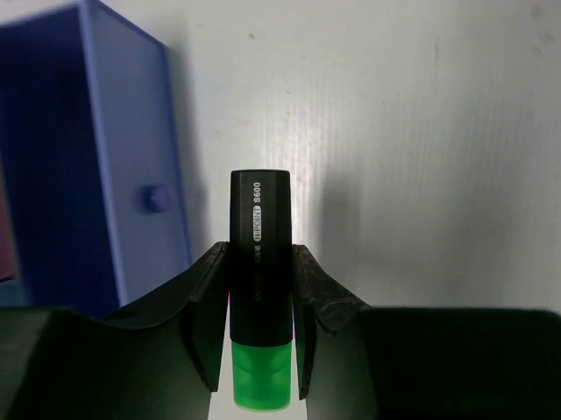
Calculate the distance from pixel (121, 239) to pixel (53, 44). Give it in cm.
14.2 centimetres
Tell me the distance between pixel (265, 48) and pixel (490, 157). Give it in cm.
15.7 centimetres
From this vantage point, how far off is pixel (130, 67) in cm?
21.4 centimetres
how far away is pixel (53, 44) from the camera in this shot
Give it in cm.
22.4 centimetres
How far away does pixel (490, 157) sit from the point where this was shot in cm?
20.1 centimetres
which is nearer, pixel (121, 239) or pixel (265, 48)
pixel (121, 239)
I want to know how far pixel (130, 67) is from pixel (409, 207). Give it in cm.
19.7 centimetres
